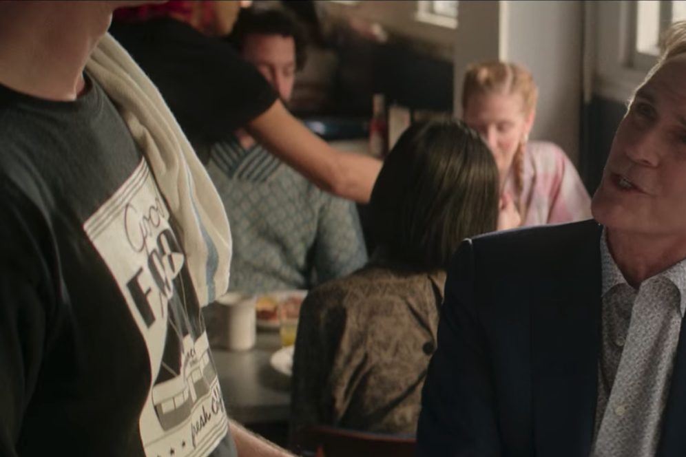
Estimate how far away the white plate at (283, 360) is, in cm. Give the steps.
Endpoints: (287, 346), (287, 376)
Actual size ≈ 7.3 cm
Size in pixels = 376 − 346 = 30 px
Focal length ≈ 1070 px
Depth = focal length × actual size ÷ size in pixels = 1070 × 7.3 ÷ 30 = 260.4 cm
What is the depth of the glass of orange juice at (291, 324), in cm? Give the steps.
Endpoints: (292, 296), (282, 347)
Actual size ≈ 13.4 cm
Size in pixels = √((292 − 282)² + (347 − 296)²) = 52 px
Depth = focal length × actual size ÷ size in pixels = 1070 × 13.4 ÷ 52 = 275.7 cm
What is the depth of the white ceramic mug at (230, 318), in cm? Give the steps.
Endpoints: (233, 292), (233, 350)
Actual size ≈ 14.5 cm
Size in pixels = 350 − 292 = 58 px
Depth = focal length × actual size ÷ size in pixels = 1070 × 14.5 ÷ 58 = 267.5 cm
